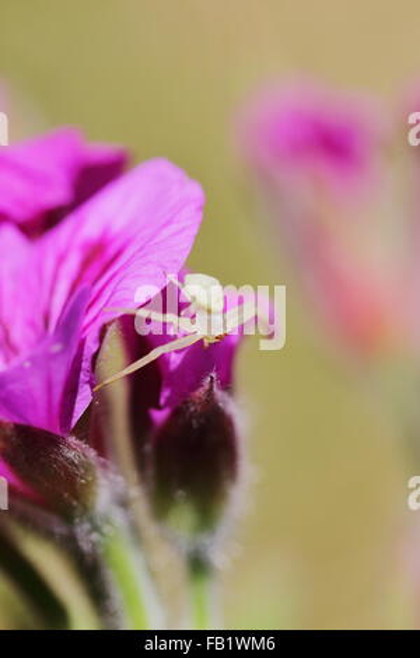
[INFO] the flower bud @ (x=195, y=462) est. width (metres): 0.006
[INFO] the purple petal @ (x=118, y=249) overall length (metres): 0.018
[INFO] the flower bud @ (x=195, y=462) end-to-end length (metres): 0.011
[INFO] the blurred pink flower in background @ (x=332, y=207) distance from the flower bud @ (x=195, y=462) (metres): 0.050
